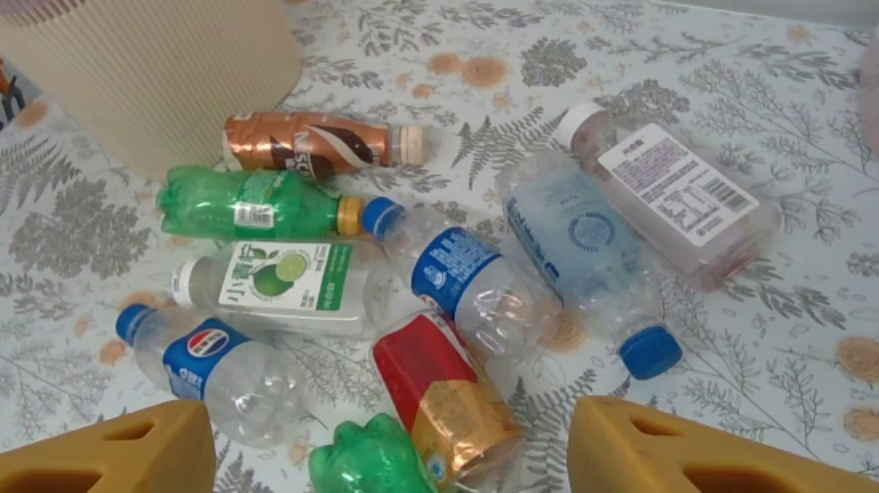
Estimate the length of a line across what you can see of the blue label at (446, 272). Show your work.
Physical size ≈ 5.0 cm
Endpoints: (427, 299), (473, 237)
Size in pixels = sqrt((473 - 427)^2 + (299 - 237)^2) = 77 px
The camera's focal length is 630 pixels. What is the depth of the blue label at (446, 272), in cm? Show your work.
Depth = focal length * physical size / size in pixels = 630 * 5.0 / 77 = 40.9 cm
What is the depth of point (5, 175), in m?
0.656
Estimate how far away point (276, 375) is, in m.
0.395
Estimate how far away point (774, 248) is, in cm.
41.7
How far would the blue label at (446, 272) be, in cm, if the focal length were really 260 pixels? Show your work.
Depth = focal length * physical size / size in pixels = 260 * 5.0 / 77 = 16.9 cm
